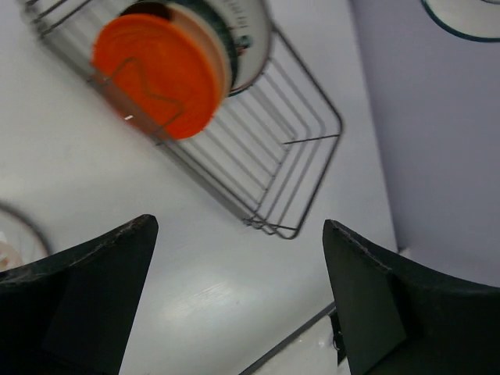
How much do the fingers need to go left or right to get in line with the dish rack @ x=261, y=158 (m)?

0.024 m to the right

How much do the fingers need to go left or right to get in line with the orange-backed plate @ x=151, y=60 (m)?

0.104 m to the left

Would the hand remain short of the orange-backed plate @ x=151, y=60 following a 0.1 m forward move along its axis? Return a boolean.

true

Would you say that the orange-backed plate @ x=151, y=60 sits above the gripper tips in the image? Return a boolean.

true

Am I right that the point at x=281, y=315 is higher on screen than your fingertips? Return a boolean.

false

